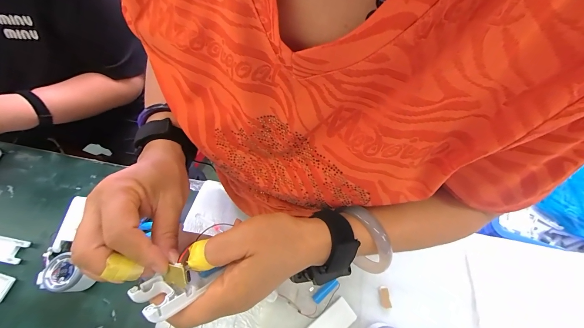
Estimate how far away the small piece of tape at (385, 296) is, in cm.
41.8
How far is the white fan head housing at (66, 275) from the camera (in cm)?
42.6
